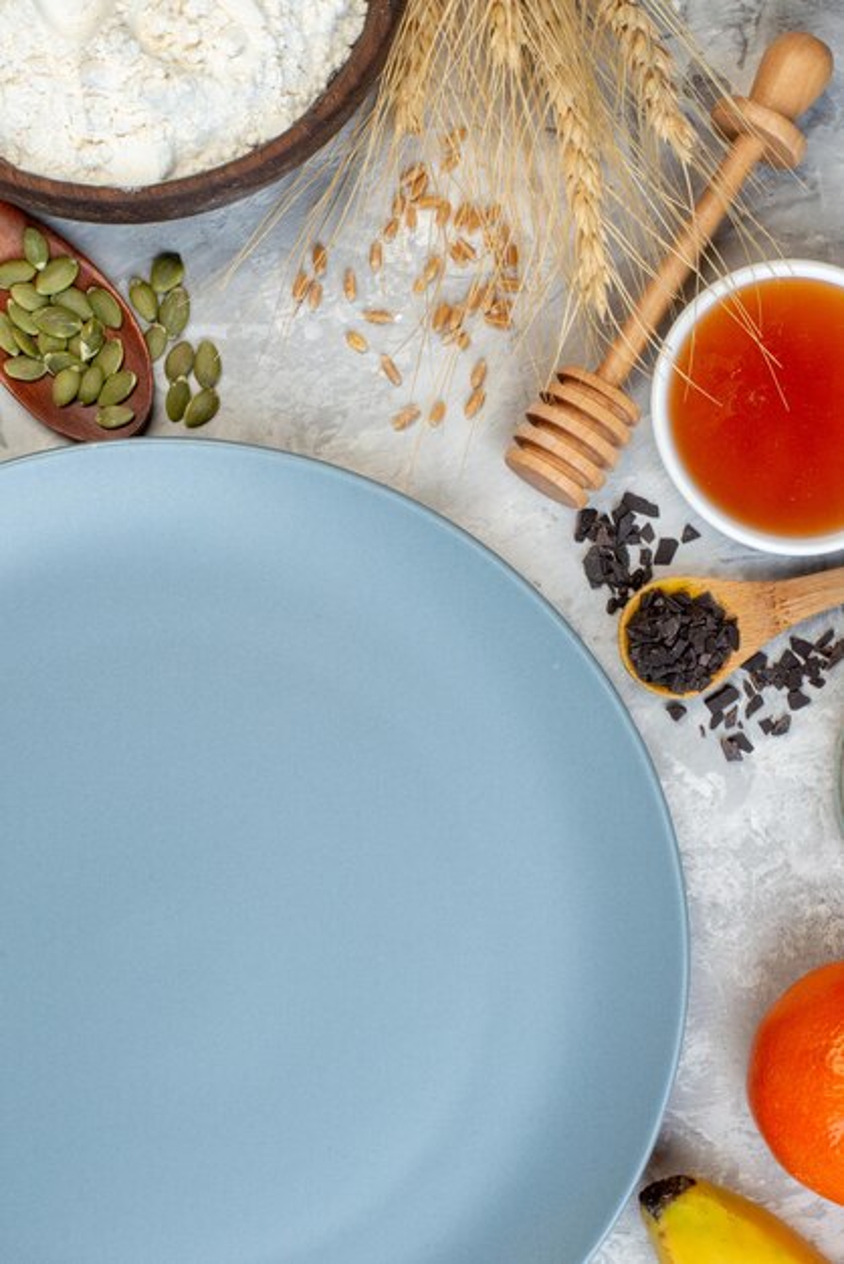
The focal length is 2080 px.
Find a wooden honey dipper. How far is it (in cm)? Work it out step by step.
Pixel: (596, 398)
Endpoints: (540, 487), (814, 39)
Size in pixels = √((814 − 540)² + (487 − 39)²) = 525 px
True size ≈ 15.7 cm
Distance = focal length × true size / size in pixels = 2080 × 15.7 / 525 = 62.2 cm
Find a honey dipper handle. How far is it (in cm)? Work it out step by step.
Pixel: (768, 91)
Endpoints: (610, 382), (812, 39)
Size in pixels = √((812 − 610)² + (382 − 39)²) = 398 px
True size ≈ 11.8 cm
Distance = focal length × true size / size in pixels = 2080 × 11.8 / 398 = 61.7 cm
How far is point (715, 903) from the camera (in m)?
0.655
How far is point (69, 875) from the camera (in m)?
0.639
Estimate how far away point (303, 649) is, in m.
0.637
